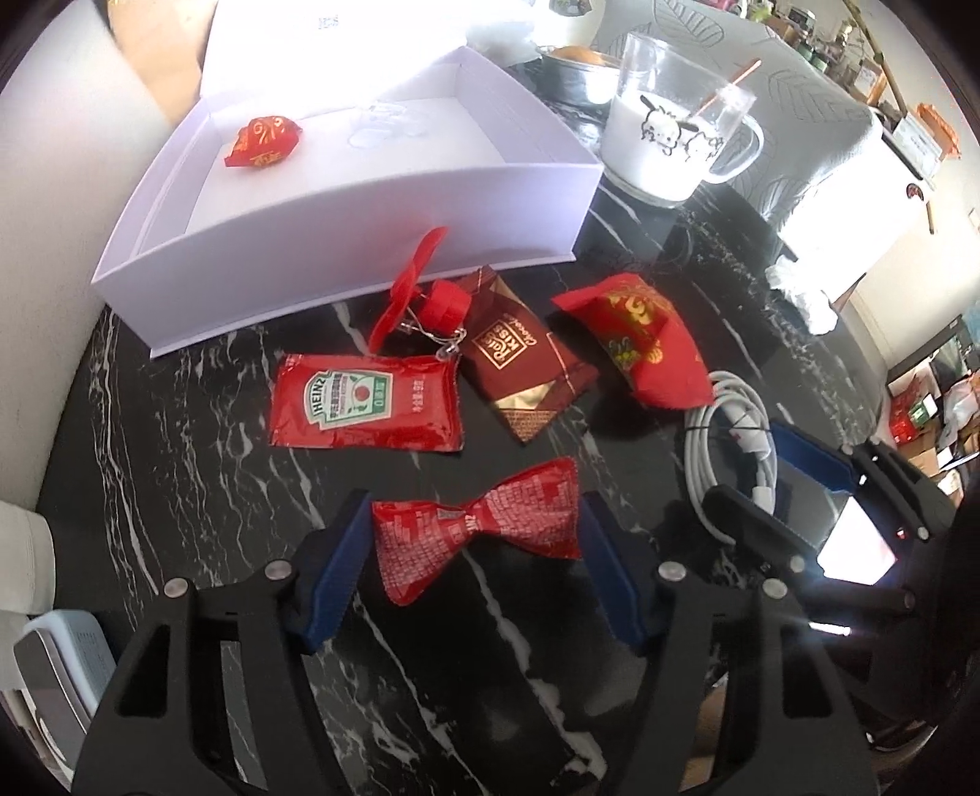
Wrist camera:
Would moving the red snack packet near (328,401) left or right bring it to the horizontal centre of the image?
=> Right.
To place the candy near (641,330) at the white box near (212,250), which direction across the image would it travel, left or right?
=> Left.
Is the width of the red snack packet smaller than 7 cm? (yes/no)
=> Yes.
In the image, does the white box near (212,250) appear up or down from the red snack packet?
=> Up.
